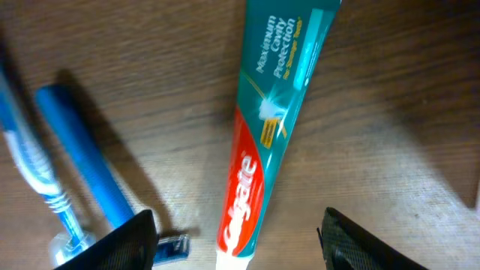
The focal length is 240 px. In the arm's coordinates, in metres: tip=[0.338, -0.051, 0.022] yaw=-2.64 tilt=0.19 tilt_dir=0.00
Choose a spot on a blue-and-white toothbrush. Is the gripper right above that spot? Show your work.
Blue-and-white toothbrush: at (32, 160)
Spot straight below the gripper: (242, 203)
Offset right in the image ≈ -0.115 m
Offset up in the image ≈ 0.006 m
Image right, in the arm's axes = (cos(yaw), sin(yaw)) = (cos(-2.64), sin(-2.64)) = (-0.877, -0.481)
Image up, in the arm's axes = (-sin(yaw), cos(yaw)) = (0.481, -0.877)
Move = offset right · image right + offset up · image up = -0.115 · (-0.877, -0.481) + 0.006 · (0.481, -0.877) = (0.104, 0.050) m
Goal = tip + move = (0.338, -0.051) + (0.104, 0.050) = (0.442, -0.001) m
Distance to move = √(0.104² + 0.050²) = 0.115 m
Lined up (within 0.02 m)? 0.115 ≥ 0.02, so no
